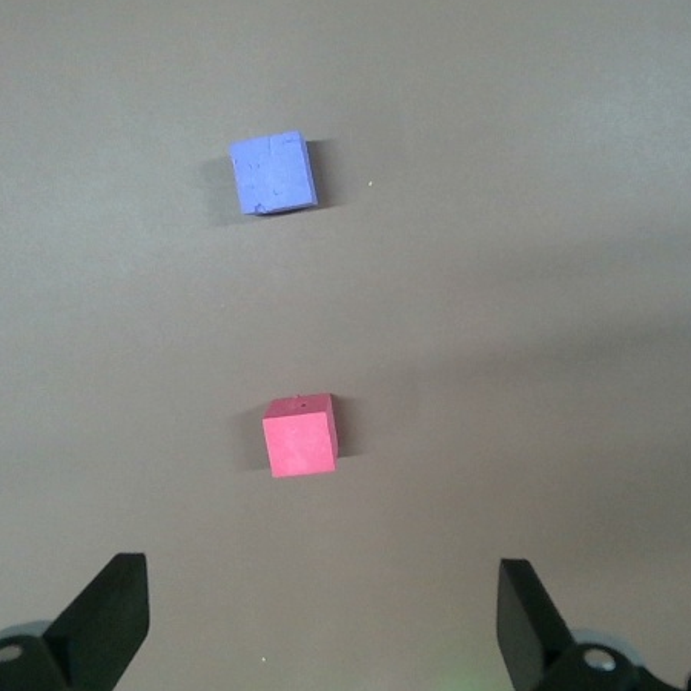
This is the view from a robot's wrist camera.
1. From the gripper, is the purple cube @ x=272, y=174 toward the left or right edge of the image?
Left
2. Going from the pinkish-red cube @ x=300, y=436 to the purple cube @ x=272, y=174, what are the camera-frame left/right, up/down and forward/back distances? Roughly is fine.
18 millimetres left, 226 millimetres up, 56 millimetres back
